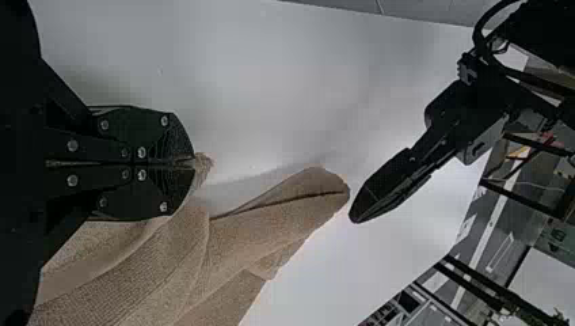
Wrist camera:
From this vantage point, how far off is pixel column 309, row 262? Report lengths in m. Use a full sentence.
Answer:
From where the picture was taken, pixel column 309, row 262 is about 0.420 metres away.
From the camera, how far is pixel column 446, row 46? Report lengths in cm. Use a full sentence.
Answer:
The distance from the camera to pixel column 446, row 46 is 42.7 centimetres.
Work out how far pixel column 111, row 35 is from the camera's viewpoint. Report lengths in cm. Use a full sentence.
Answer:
The camera is separated from pixel column 111, row 35 by 18.1 centimetres.
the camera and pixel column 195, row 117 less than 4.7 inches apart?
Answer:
no
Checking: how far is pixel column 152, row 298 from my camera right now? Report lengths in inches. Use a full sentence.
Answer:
The range from the camera to pixel column 152, row 298 is 8.4 inches.
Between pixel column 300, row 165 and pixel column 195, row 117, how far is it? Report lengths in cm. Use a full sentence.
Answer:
The real-world distance between pixel column 195, row 117 and pixel column 300, row 165 is approximately 13.3 centimetres.
